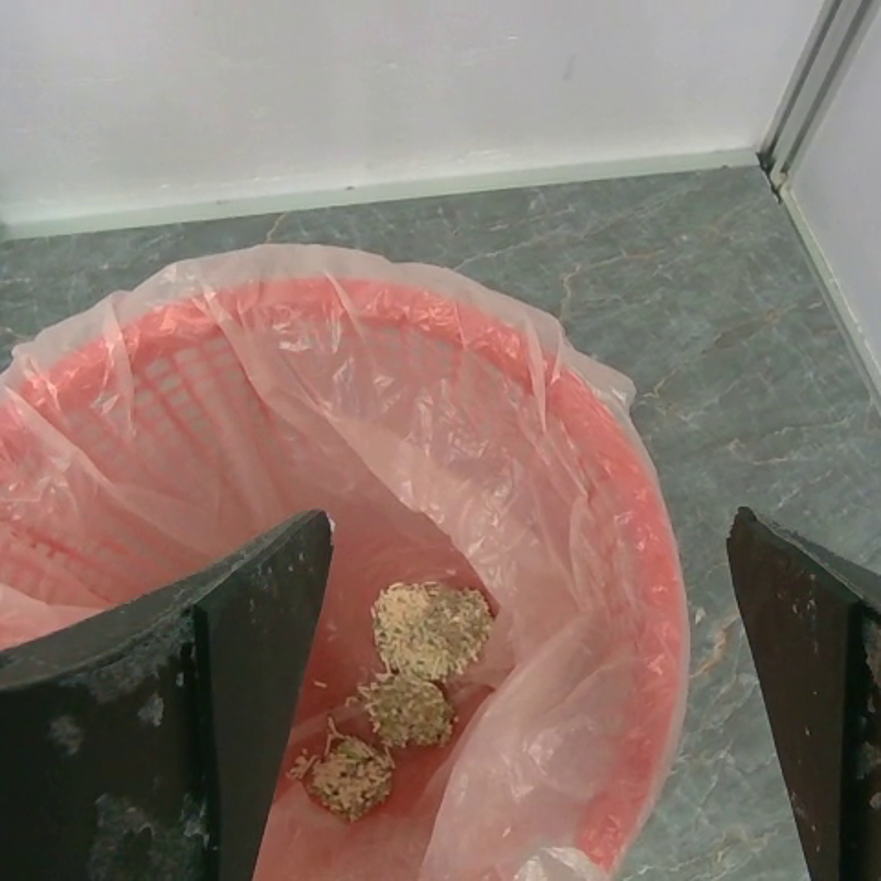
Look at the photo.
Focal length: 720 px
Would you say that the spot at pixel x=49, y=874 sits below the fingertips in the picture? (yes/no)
yes
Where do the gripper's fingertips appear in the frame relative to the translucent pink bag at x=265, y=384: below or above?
below
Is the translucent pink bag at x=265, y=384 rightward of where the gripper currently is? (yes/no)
no
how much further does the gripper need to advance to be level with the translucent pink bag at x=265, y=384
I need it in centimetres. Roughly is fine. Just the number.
13
